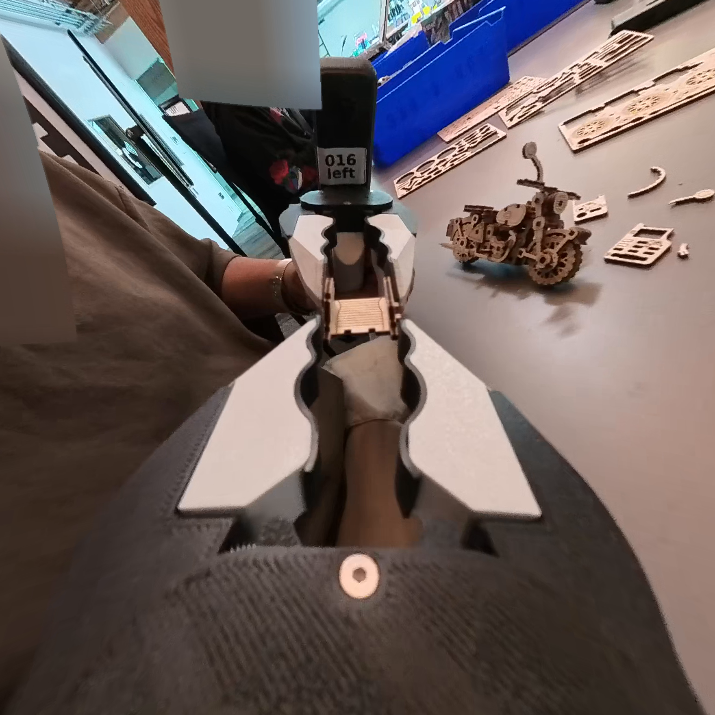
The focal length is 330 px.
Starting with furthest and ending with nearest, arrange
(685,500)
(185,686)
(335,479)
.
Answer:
1. (335,479)
2. (685,500)
3. (185,686)

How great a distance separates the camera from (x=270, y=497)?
66 millimetres

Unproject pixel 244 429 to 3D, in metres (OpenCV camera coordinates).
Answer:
(-0.028, 0.017, 0.080)

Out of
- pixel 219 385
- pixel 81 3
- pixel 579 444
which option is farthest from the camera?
pixel 81 3

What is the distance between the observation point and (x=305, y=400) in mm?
103

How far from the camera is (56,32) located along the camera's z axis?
3827mm

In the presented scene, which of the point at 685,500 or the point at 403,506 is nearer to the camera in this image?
the point at 403,506

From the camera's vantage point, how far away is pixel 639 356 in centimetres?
17.1

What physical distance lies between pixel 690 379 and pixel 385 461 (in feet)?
0.558

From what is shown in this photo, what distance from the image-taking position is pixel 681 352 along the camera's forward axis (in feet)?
0.531

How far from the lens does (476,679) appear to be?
1.62 inches

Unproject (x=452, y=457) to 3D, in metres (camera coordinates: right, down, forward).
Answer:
(0.021, 0.022, 0.074)

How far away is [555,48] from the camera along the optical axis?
0.584m

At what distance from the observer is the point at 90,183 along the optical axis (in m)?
0.306

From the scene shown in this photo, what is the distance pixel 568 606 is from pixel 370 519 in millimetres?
170

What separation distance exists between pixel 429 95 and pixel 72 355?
0.678m

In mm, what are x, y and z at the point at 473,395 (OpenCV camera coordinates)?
(32, 10, 91)

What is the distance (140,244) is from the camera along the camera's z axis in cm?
29.0

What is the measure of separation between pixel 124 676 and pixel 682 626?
0.162m

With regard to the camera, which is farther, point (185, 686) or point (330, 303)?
point (330, 303)

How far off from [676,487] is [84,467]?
269 mm

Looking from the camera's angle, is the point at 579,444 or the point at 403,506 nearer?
the point at 403,506

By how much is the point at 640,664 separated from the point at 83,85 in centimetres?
602.9
